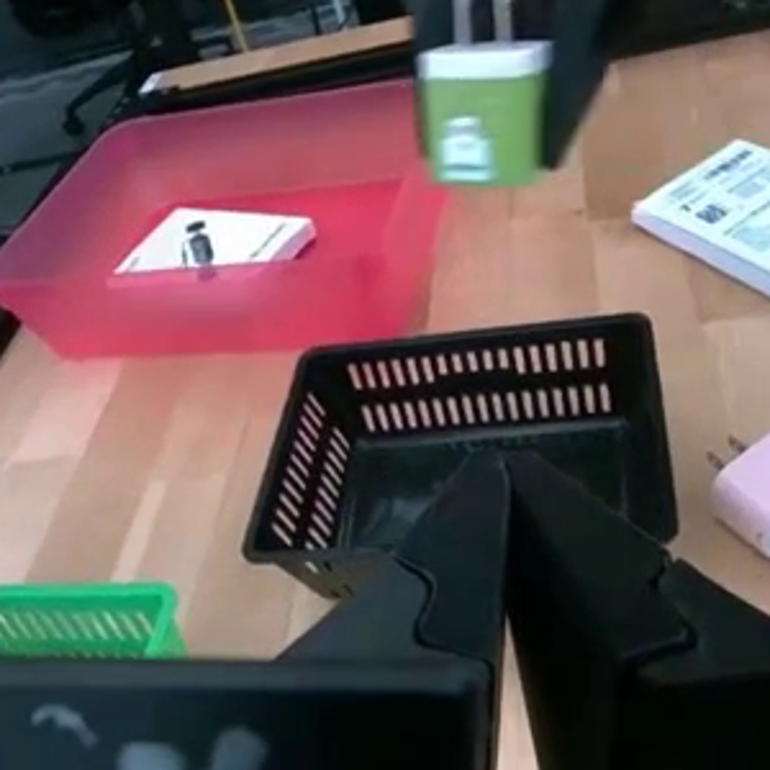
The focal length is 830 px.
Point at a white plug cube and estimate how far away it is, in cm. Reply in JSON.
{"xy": [483, 103], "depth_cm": 23.7}
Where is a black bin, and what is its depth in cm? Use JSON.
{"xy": [455, 368], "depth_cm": 37.0}
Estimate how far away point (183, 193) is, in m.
0.62
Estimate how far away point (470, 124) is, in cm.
24.0
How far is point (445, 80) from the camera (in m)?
0.24
